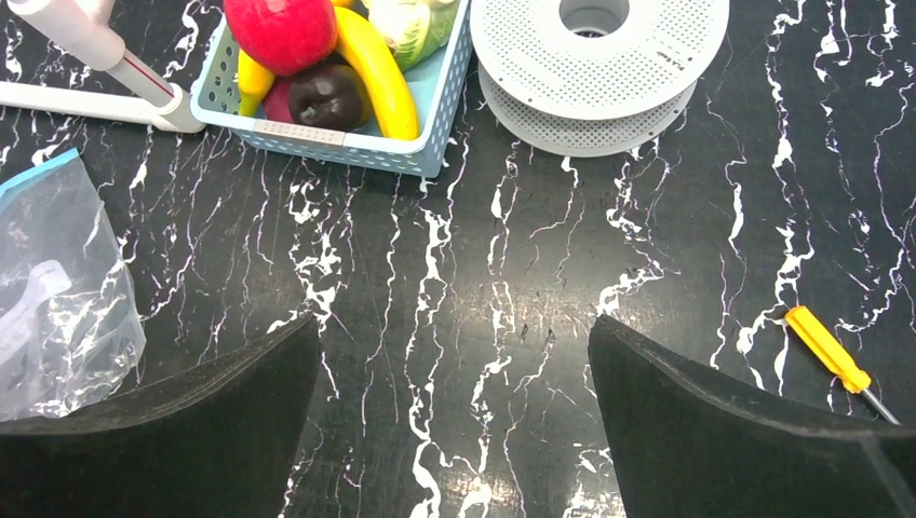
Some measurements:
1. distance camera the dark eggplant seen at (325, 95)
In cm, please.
approximately 36.4 cm
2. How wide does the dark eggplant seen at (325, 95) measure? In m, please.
approximately 0.063 m
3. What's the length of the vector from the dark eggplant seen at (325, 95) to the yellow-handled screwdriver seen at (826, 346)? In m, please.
approximately 0.419 m
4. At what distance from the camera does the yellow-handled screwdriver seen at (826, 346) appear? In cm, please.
approximately 33.7 cm
